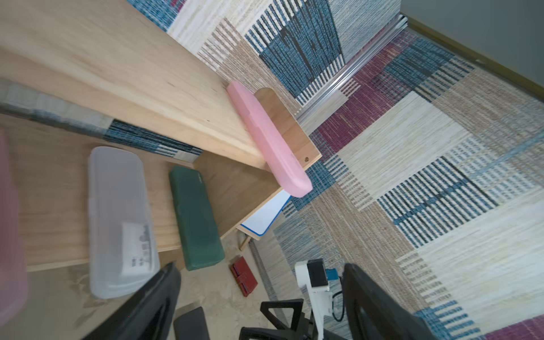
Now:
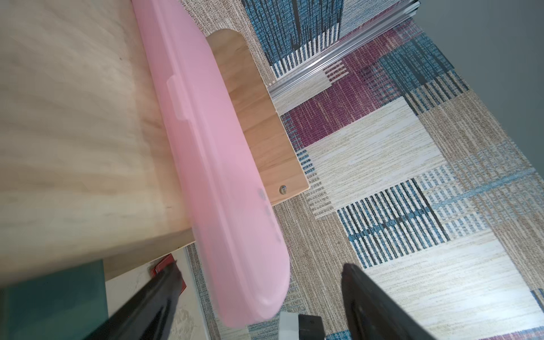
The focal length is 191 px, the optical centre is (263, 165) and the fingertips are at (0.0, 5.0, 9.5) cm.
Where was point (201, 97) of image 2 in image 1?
[260, 119]
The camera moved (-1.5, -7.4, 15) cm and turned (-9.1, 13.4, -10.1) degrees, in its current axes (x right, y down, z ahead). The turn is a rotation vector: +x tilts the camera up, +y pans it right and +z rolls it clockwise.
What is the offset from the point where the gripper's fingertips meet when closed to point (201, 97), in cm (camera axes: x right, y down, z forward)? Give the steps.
Match in image 1: (260, 119)
Lens distortion: small, but non-square pixels can throw off triangulation
Depth ~ 11.1 cm
Right of the camera ~ -3.6 cm
Down from the camera ~ -3.7 cm
Offset = (right, down, depth) - fingertips = (-3.6, -3.7, 11.1) - (0.0, 5.0, 9.5) = (-3.6, -8.7, 1.6) cm
Between the fingers? no
